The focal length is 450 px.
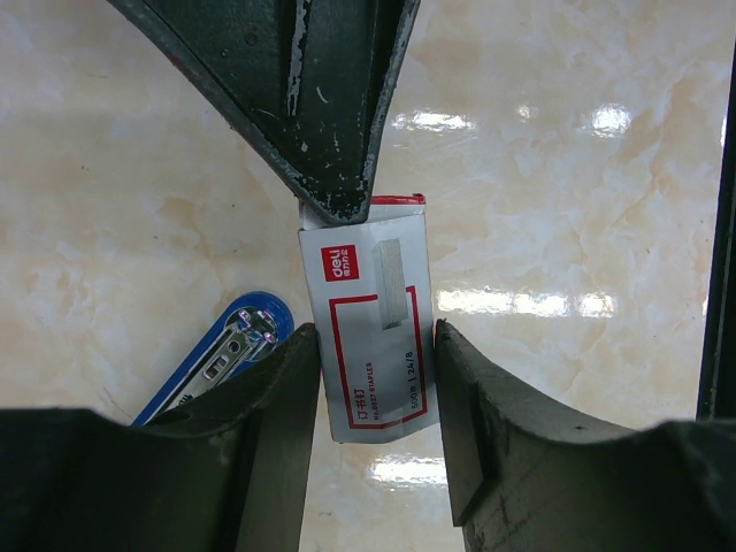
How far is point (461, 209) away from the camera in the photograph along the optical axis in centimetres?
23.0

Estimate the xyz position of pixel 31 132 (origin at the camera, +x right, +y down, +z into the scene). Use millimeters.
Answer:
(-181, -76, 235)

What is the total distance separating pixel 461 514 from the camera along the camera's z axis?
99mm

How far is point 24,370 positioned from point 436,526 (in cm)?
24.3

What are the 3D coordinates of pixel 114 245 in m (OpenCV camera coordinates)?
(-0.139, -0.017, 0.238)

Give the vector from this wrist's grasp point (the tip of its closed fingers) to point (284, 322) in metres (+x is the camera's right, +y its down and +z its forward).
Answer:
(-0.047, 0.004, 0.082)

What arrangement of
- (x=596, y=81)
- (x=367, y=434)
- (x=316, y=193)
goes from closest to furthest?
(x=316, y=193) < (x=367, y=434) < (x=596, y=81)

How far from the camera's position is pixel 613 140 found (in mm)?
224

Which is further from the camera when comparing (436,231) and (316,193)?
(436,231)

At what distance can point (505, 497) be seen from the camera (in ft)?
0.215

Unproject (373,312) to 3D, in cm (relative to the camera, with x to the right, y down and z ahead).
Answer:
(0.0, 1.0, 13.0)

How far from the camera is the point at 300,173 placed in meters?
0.110

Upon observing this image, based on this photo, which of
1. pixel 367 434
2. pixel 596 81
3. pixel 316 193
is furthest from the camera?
pixel 596 81

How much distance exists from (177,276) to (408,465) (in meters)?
0.160

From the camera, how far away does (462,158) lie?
0.748 ft

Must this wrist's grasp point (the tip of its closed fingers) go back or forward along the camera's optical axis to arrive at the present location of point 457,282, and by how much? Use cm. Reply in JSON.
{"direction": "forward", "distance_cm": 8.4}

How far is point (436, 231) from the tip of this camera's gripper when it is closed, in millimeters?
98

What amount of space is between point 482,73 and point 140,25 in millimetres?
184

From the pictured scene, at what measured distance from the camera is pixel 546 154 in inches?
8.91

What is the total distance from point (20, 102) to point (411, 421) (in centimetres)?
25.8

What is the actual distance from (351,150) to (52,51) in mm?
218

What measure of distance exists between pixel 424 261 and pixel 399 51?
5.8cm

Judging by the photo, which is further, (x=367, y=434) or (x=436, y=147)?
(x=436, y=147)

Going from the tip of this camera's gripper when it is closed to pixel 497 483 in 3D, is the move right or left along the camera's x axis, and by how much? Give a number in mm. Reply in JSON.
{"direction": "right", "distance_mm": 18}

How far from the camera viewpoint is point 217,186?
234 mm

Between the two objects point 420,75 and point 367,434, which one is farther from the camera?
point 420,75

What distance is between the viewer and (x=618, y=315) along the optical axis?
23.1 centimetres
